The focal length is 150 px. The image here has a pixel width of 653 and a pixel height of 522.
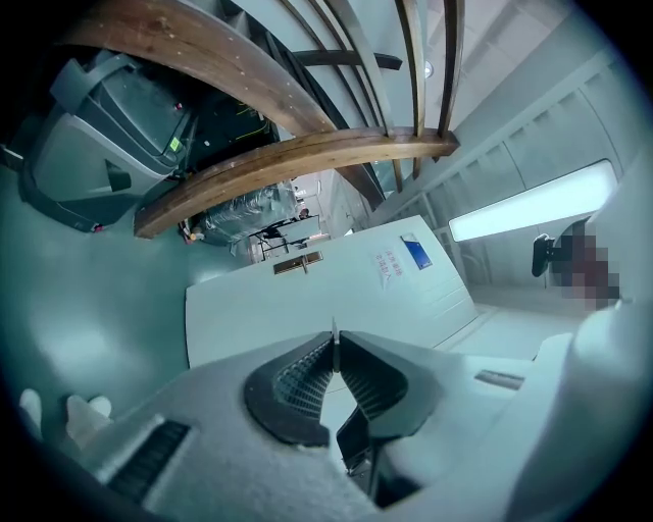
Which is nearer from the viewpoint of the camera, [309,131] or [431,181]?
[309,131]

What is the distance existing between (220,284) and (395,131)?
5.046ft

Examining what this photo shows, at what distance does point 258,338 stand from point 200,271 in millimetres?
993

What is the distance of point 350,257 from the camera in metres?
1.009

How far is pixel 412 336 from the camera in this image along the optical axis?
0.759m

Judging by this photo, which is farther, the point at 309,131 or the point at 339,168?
the point at 339,168

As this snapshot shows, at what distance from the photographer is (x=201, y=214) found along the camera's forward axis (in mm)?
1172

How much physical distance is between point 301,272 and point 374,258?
49.0cm

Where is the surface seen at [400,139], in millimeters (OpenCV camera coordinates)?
(427, -703, 717)

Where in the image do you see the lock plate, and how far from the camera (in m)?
(297,264), 1.002 m

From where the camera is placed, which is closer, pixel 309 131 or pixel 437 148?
pixel 309 131

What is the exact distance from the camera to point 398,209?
1971mm

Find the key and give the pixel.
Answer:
(334, 333)

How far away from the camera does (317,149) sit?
679 mm

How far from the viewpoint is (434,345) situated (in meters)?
0.721

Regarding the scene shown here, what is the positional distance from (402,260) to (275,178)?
3.036 feet

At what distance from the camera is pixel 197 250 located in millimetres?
1269

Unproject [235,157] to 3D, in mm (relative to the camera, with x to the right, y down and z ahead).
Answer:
(-488, -538, 656)

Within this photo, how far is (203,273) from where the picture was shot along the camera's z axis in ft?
4.219
